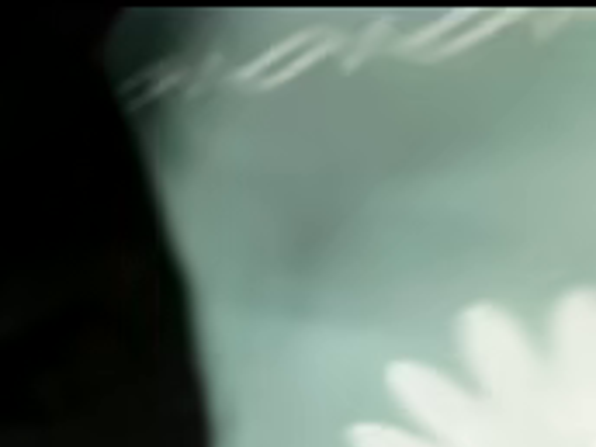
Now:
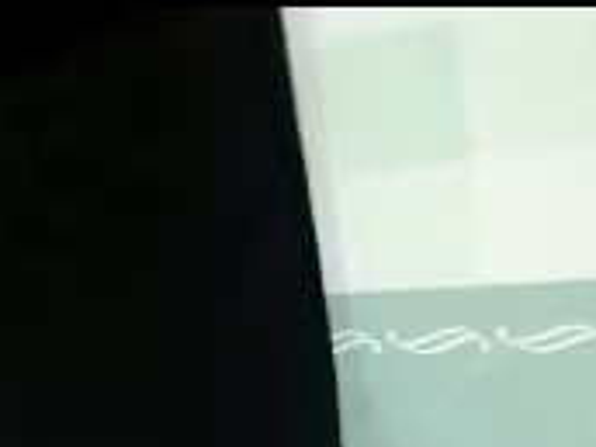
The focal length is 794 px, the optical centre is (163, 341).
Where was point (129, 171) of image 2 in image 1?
out of view
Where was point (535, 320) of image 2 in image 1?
out of view
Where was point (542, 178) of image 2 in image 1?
out of view
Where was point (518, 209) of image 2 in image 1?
out of view
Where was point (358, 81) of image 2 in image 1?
out of view
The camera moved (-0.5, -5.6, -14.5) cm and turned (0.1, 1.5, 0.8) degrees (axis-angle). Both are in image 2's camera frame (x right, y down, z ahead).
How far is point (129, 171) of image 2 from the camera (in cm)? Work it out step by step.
Same point in image 1: out of view, so can't triangulate
Estimated depth ≈ 30.5 cm
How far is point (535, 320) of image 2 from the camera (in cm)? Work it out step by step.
Same point in image 1: out of view, so can't triangulate
Estimated depth ≈ 26.4 cm
